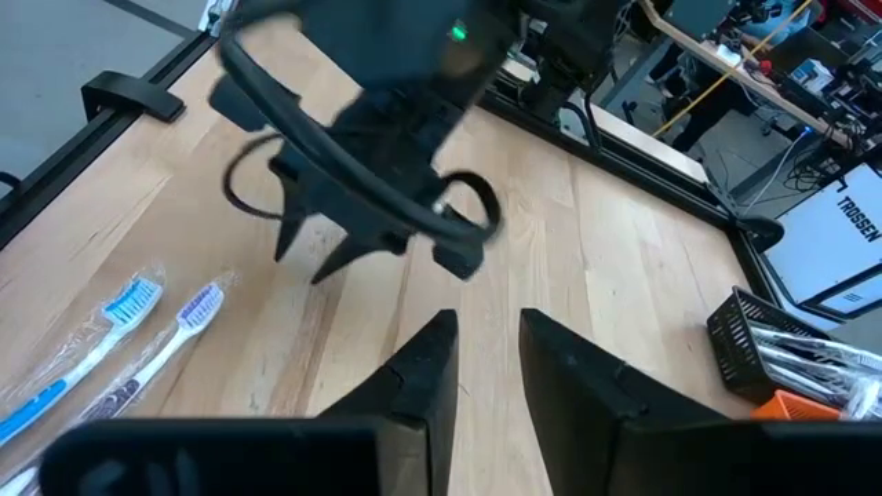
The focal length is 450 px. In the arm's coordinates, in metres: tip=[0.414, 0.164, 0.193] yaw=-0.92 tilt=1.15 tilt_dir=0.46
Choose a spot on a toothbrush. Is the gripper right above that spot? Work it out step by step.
Toothbrush: at (130, 309)
Going straight down, the gripper lands: below the image
Gap right in the image ≈ -0.126 m
Gap up in the image ≈ 0.079 m
Image right, in the arm's axes = (cos(yaw), sin(yaw)) = (cos(-0.92), sin(-0.92)) = (0.606, -0.796)
Image up, in the arm's axes = (-sin(yaw), cos(yaw)) = (0.796, 0.606)
Move = gap right × image right + gap up × image up = -0.126 × (0.606, -0.796) + 0.079 × (0.796, 0.606) = (-0.013, 0.148) m
Goal = tip + move = (0.414, 0.164) + (-0.013, 0.148) = (0.401, 0.312) m
Distance to move = √((-0.013)² + 0.148²) = 0.149 m
Lined up (within 0.02 m)? 0.149 ≥ 0.02, so no
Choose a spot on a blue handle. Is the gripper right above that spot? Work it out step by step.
Blue handle: at (42, 401)
Going straight down, the gripper lands: below the image
Gap right in the image ≈ -0.141 m
Gap up in the image ≈ 0.027 m
Image right, in the arm's axes = (cos(yaw), sin(yaw)) = (cos(-0.92), sin(-0.92)) = (0.606, -0.796)
Image up, in the arm's axes = (-sin(yaw), cos(yaw)) = (0.796, 0.606)
Move = gap right × image right + gap up × image up = -0.141 × (0.606, -0.796) + 0.027 × (0.796, 0.606) = (-0.064, 0.129) m
Goal = tip + move = (0.414, 0.164) + (-0.064, 0.129) = (0.350, 0.293) m
Distance to move = √((-0.064)² + 0.129²) = 0.144 m
Lined up (within 0.02 m)? 0.144 ≥ 0.02, so no
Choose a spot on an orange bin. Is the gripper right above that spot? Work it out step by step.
Orange bin: at (788, 407)
Going straight down, the gripper lands: below the image
Gap right in the image ≈ 0.392 m
Gap up in the image ≈ 0.107 m
Image right, in the arm's axes = (cos(yaw), sin(yaw)) = (cos(-0.92), sin(-0.92)) = (0.606, -0.796)
Image up, in the arm's axes = (-sin(yaw), cos(yaw)) = (0.796, 0.606)
Move = gap right × image right + gap up × image up = 0.392 × (0.606, -0.796) + 0.107 × (0.796, 0.606) = (0.323, -0.247) m
Goal = tip + move = (0.414, 0.164) + (0.323, -0.247) = (0.737, -0.083) m
Distance to move = √(0.323² + (-0.247)²) = 0.407 m
Lined up (within 0.02 m)? 0.407 ≥ 0.02, so no
